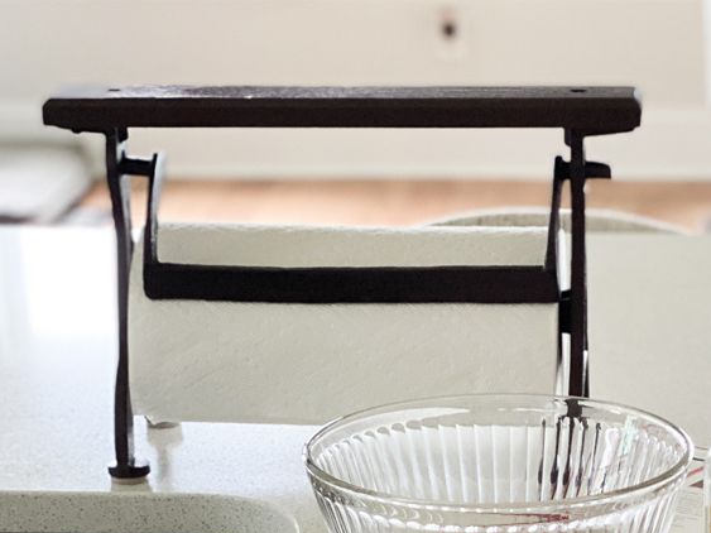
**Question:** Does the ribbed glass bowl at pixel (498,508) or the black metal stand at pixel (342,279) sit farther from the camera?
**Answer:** black metal stand

